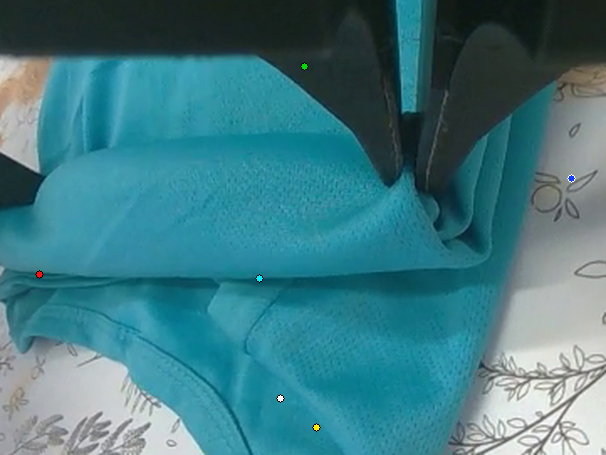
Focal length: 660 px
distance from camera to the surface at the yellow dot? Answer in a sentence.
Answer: The distance between the lens and the surface at the yellow dot is 6.8 inches.
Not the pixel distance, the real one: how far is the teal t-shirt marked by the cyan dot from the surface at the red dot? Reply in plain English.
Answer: Straight-line distance, the teal t-shirt marked by the cyan dot to the surface at the red dot: 4.9 inches.
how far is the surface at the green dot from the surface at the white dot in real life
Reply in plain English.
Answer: Straight-line distance, the surface at the white dot to the surface at the green dot: 4.8 inches.
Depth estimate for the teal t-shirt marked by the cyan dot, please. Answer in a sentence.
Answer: The depth at the teal t-shirt marked by the cyan dot is 7.8 inches.
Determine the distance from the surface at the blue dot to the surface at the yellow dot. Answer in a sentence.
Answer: The straight-line distance between the surface at the blue dot and the surface at the yellow dot is 3.6 inches.
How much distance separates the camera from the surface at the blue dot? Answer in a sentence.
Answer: The camera is separated from the surface at the blue dot by 6.0 inches.
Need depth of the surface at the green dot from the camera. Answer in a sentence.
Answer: The image puts the surface at the green dot at a depth of 3.2 inches.
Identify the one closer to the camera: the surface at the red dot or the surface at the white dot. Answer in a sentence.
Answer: Of the surface at the red dot and the surface at the white dot, the camera is closer to the surface at the white dot.
